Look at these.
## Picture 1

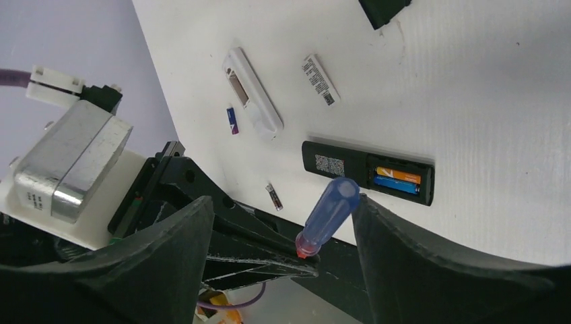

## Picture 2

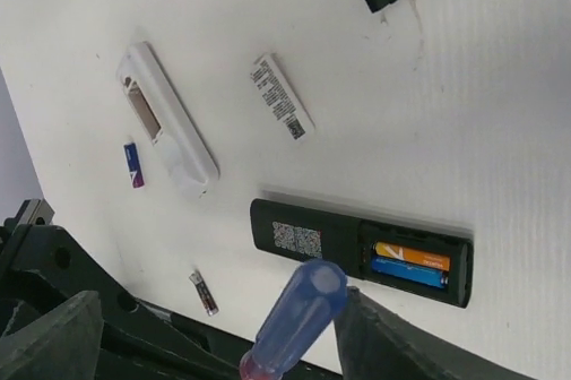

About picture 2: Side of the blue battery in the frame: right.
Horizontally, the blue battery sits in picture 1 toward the right.
